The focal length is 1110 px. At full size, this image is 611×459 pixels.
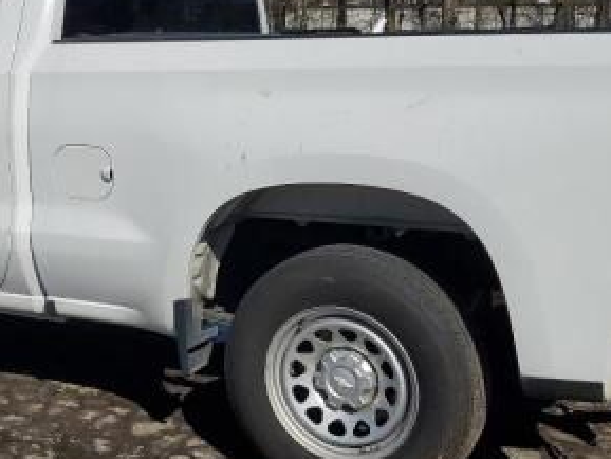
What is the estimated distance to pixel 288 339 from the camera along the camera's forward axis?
3.65 m

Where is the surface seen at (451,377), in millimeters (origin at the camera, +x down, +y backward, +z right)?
(443, -3415, 431)

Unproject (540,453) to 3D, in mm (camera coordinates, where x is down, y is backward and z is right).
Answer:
(821, -4221, 850)

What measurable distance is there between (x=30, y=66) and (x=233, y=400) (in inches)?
54.5

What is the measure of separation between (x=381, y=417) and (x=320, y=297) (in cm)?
44

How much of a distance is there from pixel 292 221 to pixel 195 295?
425 millimetres

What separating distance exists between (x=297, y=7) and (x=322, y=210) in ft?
128

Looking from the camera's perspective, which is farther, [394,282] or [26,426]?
[26,426]

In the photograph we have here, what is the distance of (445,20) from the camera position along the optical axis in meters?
38.7

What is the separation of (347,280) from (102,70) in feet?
3.61

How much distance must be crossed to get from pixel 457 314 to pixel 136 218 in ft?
3.67

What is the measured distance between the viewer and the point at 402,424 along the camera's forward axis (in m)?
3.55

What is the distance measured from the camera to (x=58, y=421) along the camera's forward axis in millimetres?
4325

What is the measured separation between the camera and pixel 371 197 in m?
3.64

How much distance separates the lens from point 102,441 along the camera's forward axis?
4155mm

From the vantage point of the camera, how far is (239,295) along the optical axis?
14.1 ft

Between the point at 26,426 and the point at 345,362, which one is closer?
the point at 345,362

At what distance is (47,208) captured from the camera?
3.91 metres

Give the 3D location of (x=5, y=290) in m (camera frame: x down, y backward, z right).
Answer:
(0.23, -4.11, -1.14)

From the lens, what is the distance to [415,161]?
333 cm
